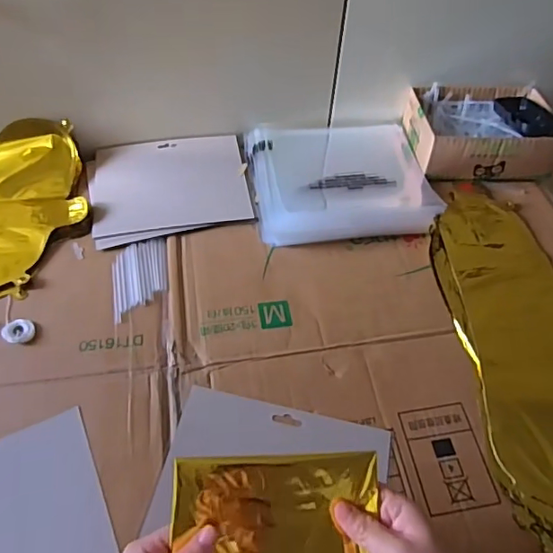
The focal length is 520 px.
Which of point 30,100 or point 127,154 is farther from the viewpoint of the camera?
point 127,154

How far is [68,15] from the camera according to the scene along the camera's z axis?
58.3cm

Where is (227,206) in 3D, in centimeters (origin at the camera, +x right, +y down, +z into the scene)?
(-6.3, -9.2, 66.7)

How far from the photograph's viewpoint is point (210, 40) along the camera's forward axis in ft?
2.15

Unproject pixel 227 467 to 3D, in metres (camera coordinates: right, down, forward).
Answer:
(-0.036, 0.139, 0.398)

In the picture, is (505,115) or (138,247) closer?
(138,247)

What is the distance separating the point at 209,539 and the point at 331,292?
0.965ft

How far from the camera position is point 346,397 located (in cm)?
52.6

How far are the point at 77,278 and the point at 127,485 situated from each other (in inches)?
9.33

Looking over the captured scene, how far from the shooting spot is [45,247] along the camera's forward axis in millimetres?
612

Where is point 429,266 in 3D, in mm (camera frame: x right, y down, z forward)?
(181, -13, 620)

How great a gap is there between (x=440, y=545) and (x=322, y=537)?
0.395ft

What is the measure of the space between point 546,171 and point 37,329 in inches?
26.42

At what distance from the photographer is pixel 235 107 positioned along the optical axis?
72.7 cm

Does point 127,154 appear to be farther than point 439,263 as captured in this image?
Yes

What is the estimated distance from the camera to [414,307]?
1.940 ft

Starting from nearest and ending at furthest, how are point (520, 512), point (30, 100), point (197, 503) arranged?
1. point (197, 503)
2. point (520, 512)
3. point (30, 100)

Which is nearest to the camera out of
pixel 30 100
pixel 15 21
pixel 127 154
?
pixel 15 21

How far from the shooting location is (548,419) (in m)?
0.52

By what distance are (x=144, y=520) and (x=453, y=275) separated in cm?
41.0

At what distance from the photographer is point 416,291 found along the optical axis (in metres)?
0.60

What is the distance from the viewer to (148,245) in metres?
0.62

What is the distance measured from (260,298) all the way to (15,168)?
37.6 centimetres
